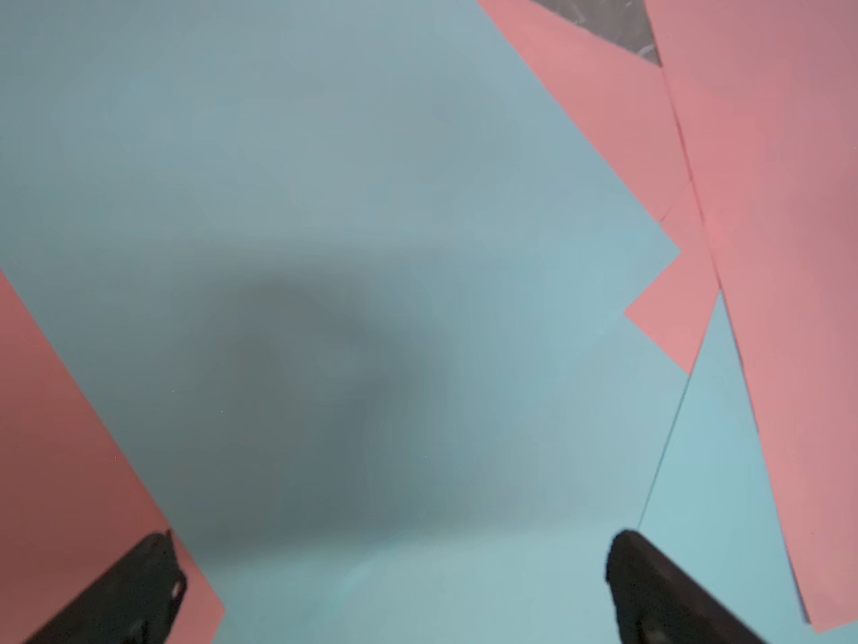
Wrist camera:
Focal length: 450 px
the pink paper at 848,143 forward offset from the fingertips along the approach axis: 17 centimeters
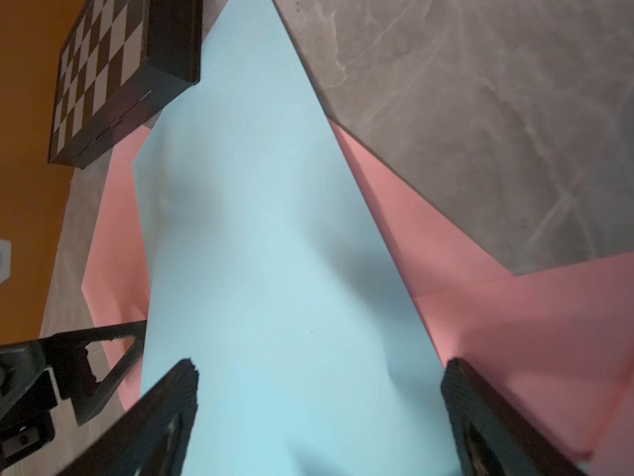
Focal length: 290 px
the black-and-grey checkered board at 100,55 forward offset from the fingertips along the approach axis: 25 centimeters
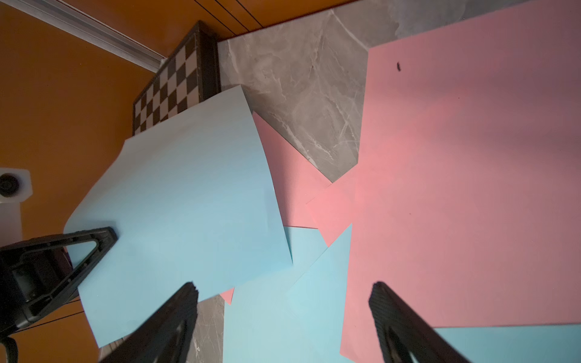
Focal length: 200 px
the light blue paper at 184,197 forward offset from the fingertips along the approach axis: 14 centimeters
